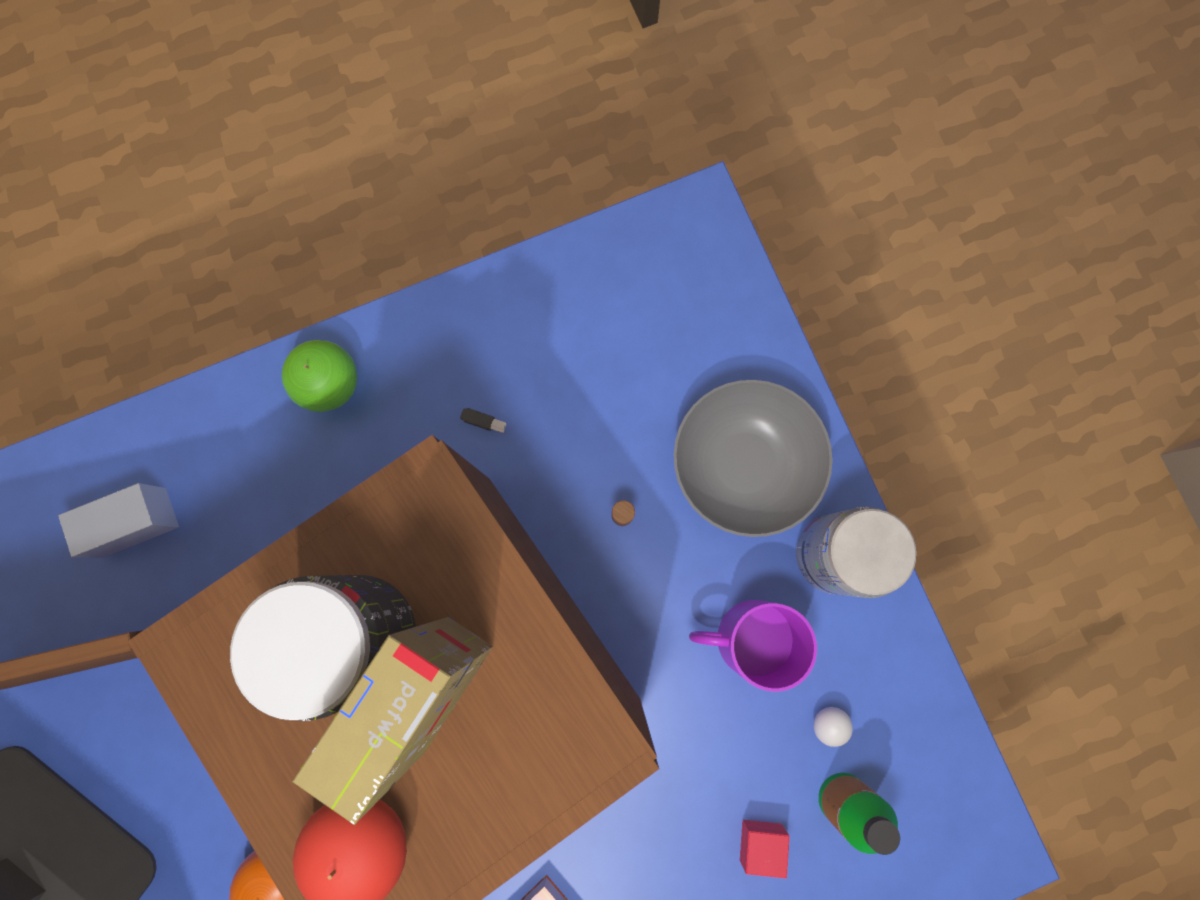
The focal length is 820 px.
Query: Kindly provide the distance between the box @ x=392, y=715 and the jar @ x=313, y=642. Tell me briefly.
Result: About 8.5 centimeters apart.
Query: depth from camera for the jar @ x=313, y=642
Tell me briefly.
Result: Looks like 50.2 centimeters.
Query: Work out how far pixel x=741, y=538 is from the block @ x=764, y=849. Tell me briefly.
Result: ~31.8 centimeters
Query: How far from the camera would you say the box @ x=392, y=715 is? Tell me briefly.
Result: 45.0 centimeters, roughly.
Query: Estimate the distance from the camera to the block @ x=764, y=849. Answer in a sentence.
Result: The block @ x=764, y=849 sits about 83.4 centimeters away.
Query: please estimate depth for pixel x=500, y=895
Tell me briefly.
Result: 86.8 centimeters from the camera.
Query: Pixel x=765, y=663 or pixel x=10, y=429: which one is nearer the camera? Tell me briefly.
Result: Pixel x=765, y=663, I think.
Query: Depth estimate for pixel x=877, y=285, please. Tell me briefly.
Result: Somewhere near 189.8 centimeters.
